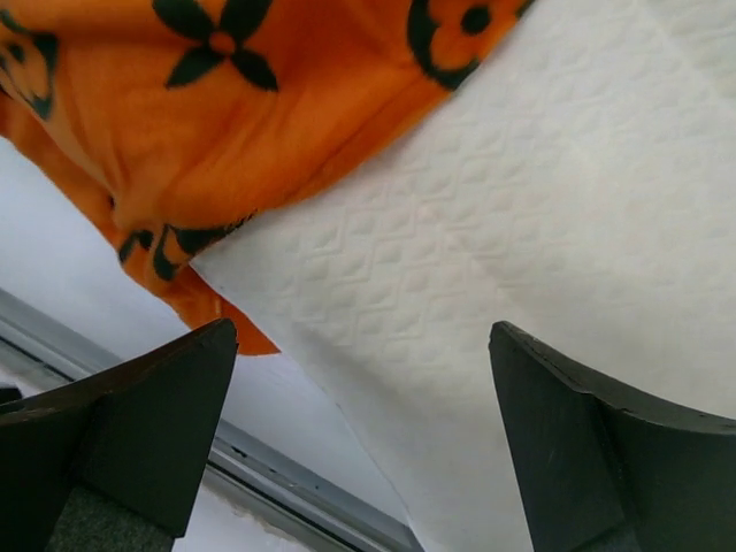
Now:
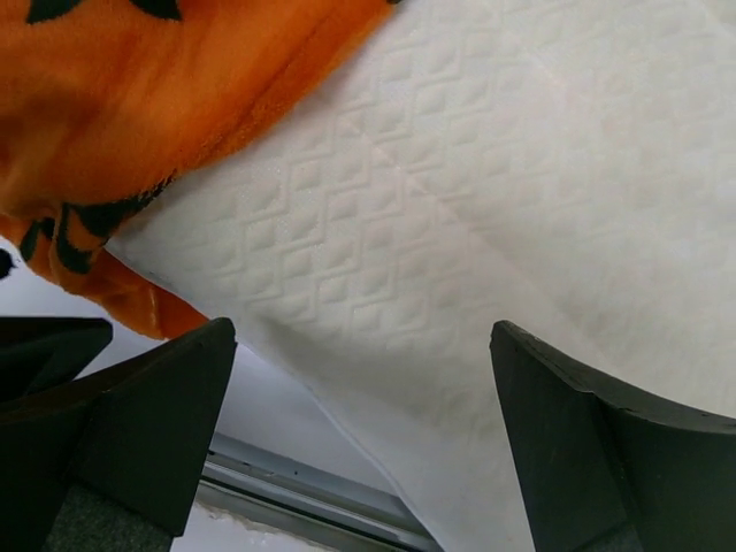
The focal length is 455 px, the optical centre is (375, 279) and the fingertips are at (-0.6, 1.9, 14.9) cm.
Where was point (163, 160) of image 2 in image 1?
[248, 200]
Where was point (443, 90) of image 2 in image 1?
[486, 163]
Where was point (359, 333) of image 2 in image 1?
[388, 364]
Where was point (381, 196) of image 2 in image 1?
[422, 247]
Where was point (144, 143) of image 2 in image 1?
[235, 185]
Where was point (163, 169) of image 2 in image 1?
[247, 207]
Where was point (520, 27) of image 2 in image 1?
[561, 116]
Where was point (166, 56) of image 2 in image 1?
[262, 120]
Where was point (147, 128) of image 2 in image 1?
[240, 173]
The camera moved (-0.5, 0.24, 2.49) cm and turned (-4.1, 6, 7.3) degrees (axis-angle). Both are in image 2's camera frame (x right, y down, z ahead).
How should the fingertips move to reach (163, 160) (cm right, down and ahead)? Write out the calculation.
Same point in image 1: (248, 200)
Lens distortion: small
With the camera's turn undone = (248, 200) rotated by (4.1, -6, -7.3) degrees = (181, 183)
Parallax in y = 183 - 160 = 23 px
Pixels from centre = 183 - 279 = -96 px
Depth = (focal length * move down - pixels from centre * move ahead) / parallax = (455 * 0.24 - (-96) * 2.49) / 23 = (109.2 - (-239.04)) / 23 = 348.24 / 23 = 15.1 cm
Right of the camera = (x - centre x) * depth / focal length = (163 - 375) * 15.1 / 455 = -7.0 cm
Down from the camera = (y - centre y) * depth / focal length = (160 - 279) * 15.1 / 455 = -3.9 cm
Offset = (right, down, depth) - fingertips = (-7.0, -3.9, 15.1) - (-0.6, 1.9, 14.9) = (-6.4, -5.8, 0.2) cm
Is that point where the fingertips would close? no
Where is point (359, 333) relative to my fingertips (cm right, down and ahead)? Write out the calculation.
Same point in image 1: (388, 364)
Lens distortion: small
With the camera's turn undone = (388, 364) rotated by (4.1, -6, -7.3) degrees = (349, 332)
Parallax in x = 349 - 359 = -10 px
Pixels from centre = 349 - 375 = -26 px
Depth = (focal length * move right - pixels from centre * move ahead) / parallax = (455 * (-0.5) - (-26) * 2.49) / (-10) = (-227.5 - (-64.74)) / (-10) = -162.76 / (-10) = 16.3 cm
Right of the camera = (x - centre x) * depth / focal length = (359 - 375) * 16.3 / 455 = -0.6 cm
Down from the camera = (y - centre y) * depth / focal length = (333 - 279) * 16.3 / 455 = 1.9 cm
Offset = (right, down, depth) - fingertips = (-0.6, 1.9, 16.3) - (-0.6, 1.9, 14.9) = (0.0, 0.0, 1.4) cm
Is that point where the fingertips would close? maybe
